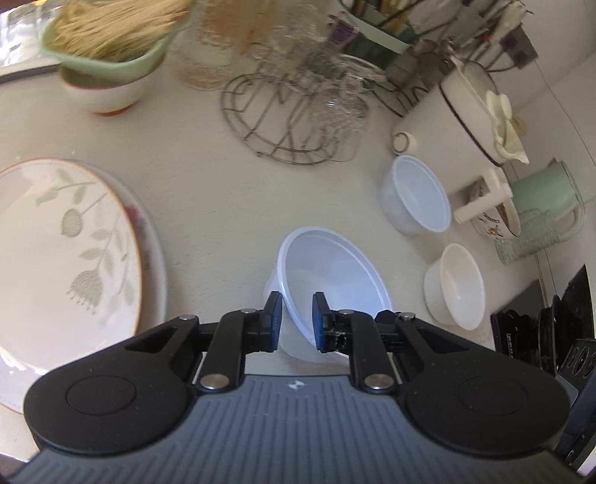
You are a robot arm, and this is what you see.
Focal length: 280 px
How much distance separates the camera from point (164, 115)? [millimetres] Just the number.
266
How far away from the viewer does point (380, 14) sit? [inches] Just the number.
12.4
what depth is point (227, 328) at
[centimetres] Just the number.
8.8
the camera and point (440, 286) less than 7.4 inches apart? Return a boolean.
false
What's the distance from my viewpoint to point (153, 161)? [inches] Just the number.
9.5
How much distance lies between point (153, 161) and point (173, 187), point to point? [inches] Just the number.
1.5
